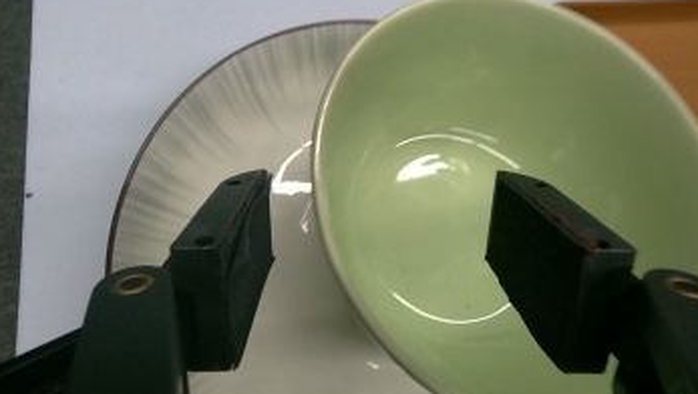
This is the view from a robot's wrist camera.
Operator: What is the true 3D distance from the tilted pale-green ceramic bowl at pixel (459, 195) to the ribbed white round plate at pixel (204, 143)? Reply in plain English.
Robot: The tilted pale-green ceramic bowl at pixel (459, 195) and the ribbed white round plate at pixel (204, 143) are 10.1 cm apart.
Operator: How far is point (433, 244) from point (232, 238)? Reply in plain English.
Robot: In the real scene, point (433, 244) and point (232, 238) are separated by 10.6 cm, point to point.
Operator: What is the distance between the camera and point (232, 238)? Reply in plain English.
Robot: From where the picture was taken, point (232, 238) is about 7.6 cm away.
